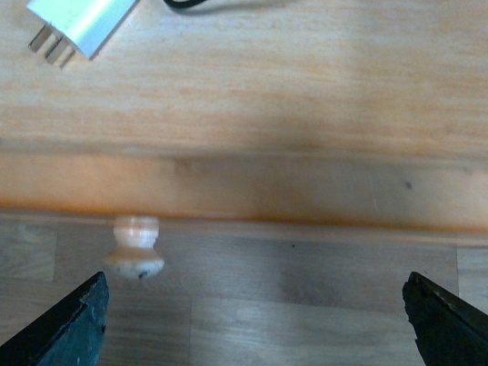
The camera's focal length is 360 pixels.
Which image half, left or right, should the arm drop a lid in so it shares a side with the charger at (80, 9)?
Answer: Left
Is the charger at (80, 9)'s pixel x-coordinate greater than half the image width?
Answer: No
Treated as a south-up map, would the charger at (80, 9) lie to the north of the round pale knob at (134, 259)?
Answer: No
